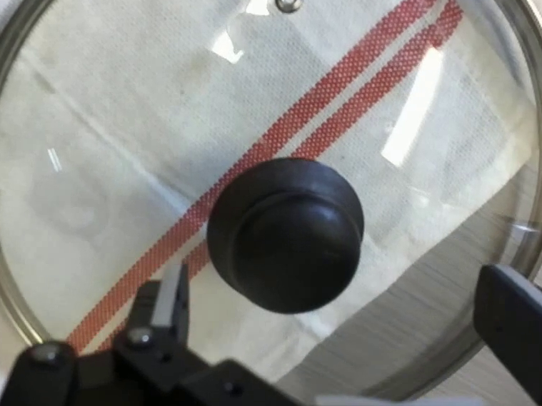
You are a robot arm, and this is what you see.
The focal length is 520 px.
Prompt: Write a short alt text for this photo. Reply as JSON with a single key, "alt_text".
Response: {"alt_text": "A glass lid with a black knob resting over a white cloth with red stripes, seen from above between gripper fingers."}

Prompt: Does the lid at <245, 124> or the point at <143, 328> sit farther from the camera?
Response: the lid at <245, 124>

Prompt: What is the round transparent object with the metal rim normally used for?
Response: It is normally used to cover a pot or pan while cooking.

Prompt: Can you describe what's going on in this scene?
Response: The camera looks down at a round, clear glass lid with a metal rim and a black knob in the middle. Beneath it is a white cloth with red stripes, lying on a greyish surface. Dark parts of a gripper show at the lower left and right edges.

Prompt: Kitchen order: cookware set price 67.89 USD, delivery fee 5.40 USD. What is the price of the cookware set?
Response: The cookware set costs 67.89 USD.

